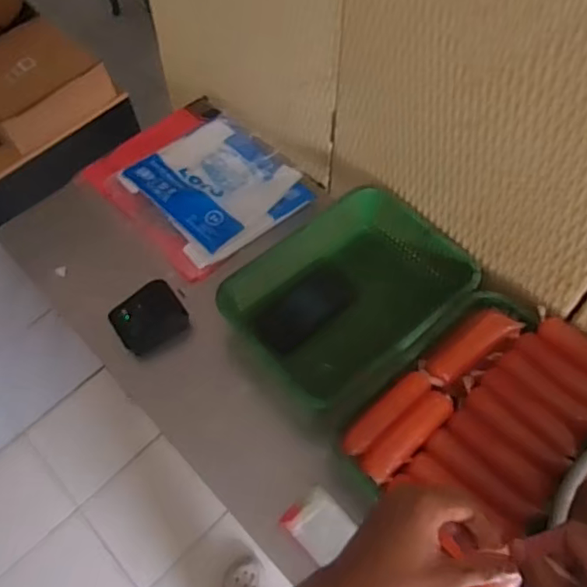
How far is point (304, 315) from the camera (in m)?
0.920
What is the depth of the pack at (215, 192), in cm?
105.7
